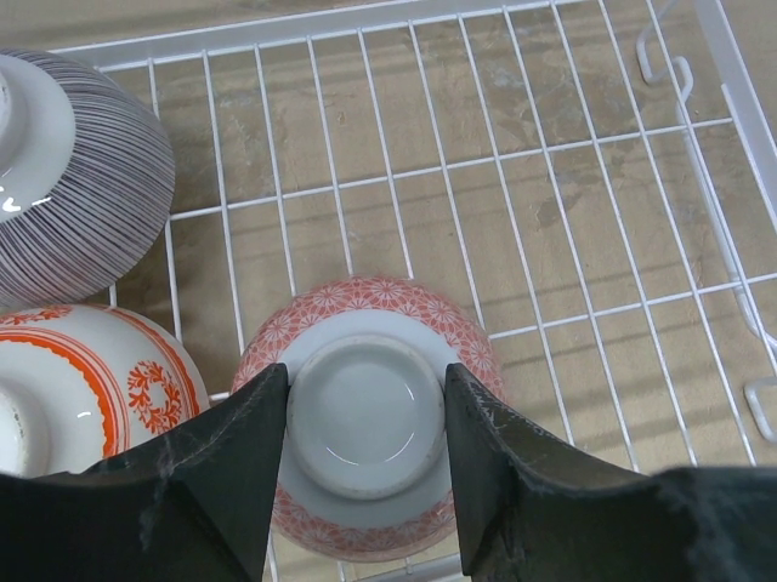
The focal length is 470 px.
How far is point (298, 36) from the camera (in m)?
0.236
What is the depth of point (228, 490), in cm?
9.0
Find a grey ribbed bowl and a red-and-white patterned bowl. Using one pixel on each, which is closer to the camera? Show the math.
Grey ribbed bowl: at (66, 247), depth ≈ 17.7 cm
Red-and-white patterned bowl: at (366, 530), depth ≈ 14.8 cm
Comparison: 14.8 < 17.7
Closer to the camera: red-and-white patterned bowl
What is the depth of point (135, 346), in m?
0.173
